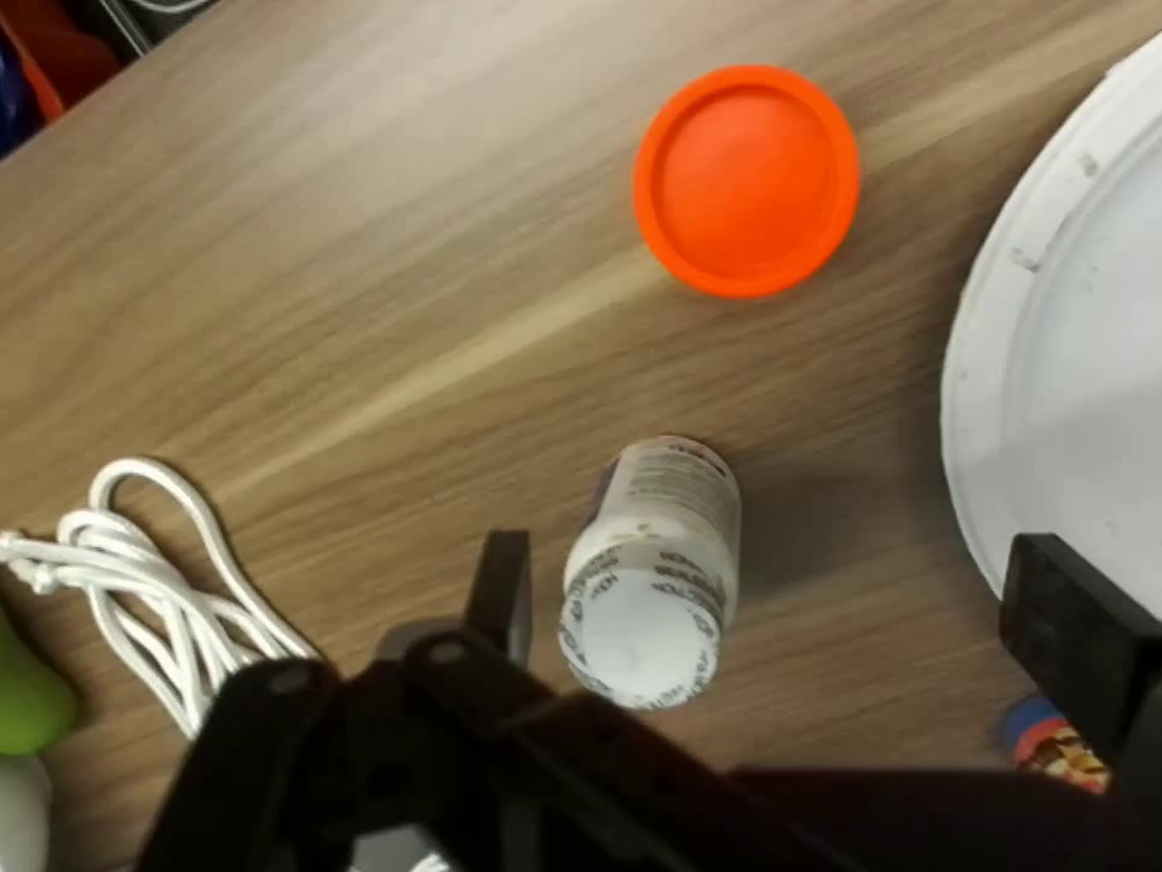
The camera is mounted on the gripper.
Q: width of the orange lid?
A: 50 mm
Q: Please give distance of the white plate @ <1161, 361> from the orange lid @ <747, 159>.
A: 138 mm
Q: Along the viewing direction, how far away is the white plate @ <1161, 361>?
A: 248 mm
Q: What's the camera depth reading for the orange lid?
A: 201 mm
